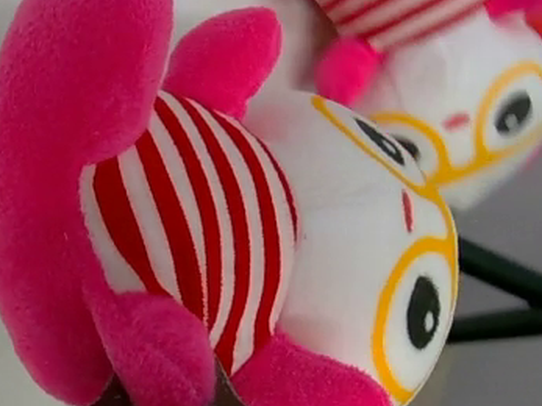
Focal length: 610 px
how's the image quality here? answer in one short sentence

the image is a bit soft and grainy, but the main things are easy to make out.

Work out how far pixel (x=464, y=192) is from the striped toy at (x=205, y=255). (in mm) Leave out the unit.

261

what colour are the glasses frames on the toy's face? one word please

yellow

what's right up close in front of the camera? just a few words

a plush toy with glasses

